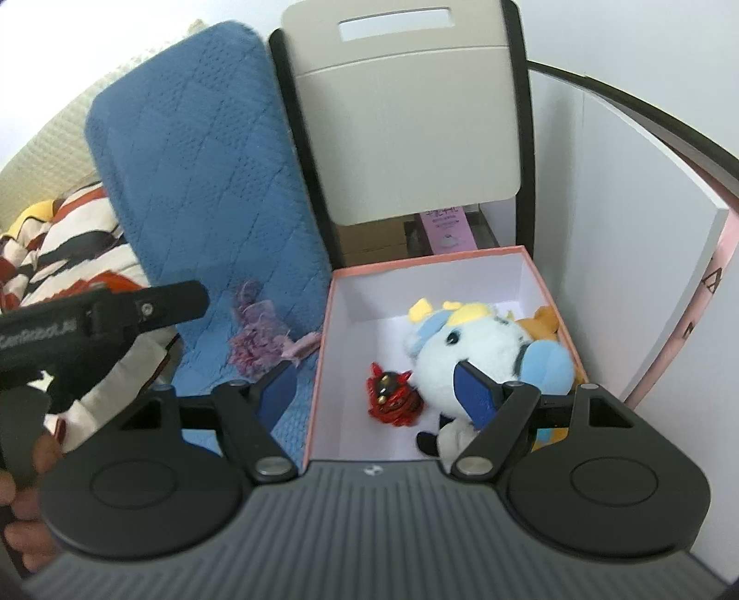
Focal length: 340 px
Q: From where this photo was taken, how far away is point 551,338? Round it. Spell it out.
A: fourteen inches
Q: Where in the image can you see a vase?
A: not visible
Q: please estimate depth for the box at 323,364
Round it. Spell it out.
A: sixteen inches
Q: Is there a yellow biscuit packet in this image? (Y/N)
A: N
